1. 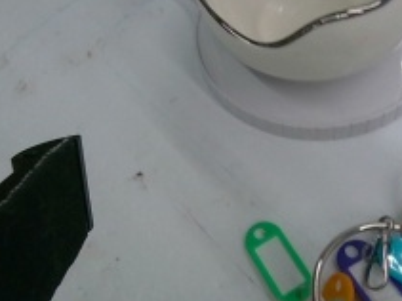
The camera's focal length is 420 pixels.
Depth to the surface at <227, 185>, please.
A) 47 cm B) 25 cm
B)
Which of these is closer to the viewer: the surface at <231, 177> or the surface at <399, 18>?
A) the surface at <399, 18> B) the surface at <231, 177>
A)
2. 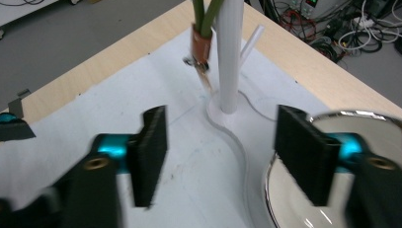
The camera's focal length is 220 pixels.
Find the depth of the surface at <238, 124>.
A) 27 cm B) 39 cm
A)
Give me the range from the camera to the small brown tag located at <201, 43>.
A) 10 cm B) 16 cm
B)
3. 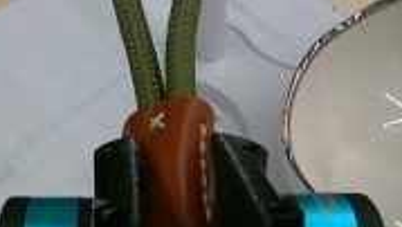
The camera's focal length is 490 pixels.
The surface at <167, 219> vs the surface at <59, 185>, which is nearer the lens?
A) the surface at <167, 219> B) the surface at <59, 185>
A)
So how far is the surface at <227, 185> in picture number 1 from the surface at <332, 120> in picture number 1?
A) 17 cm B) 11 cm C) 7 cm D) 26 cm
C)
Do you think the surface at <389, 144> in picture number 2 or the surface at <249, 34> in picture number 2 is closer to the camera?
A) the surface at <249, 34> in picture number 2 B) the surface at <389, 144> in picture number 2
B)
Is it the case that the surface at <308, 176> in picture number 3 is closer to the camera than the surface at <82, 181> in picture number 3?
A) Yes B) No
A)
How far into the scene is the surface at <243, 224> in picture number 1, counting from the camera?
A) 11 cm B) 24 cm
B)
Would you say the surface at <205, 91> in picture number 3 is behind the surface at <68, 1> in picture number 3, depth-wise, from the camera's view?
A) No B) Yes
A)
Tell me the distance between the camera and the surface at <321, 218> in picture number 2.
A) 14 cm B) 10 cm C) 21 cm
C)
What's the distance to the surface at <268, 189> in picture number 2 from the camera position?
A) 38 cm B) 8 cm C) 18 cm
C)
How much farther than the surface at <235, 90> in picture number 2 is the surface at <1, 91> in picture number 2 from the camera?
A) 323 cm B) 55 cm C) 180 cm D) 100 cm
D)
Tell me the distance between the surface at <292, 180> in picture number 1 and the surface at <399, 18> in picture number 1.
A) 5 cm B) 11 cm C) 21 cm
B)
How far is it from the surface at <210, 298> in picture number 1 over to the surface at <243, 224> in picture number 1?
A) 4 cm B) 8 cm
A)
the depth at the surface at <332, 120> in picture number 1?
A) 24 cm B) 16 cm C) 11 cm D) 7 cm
A)
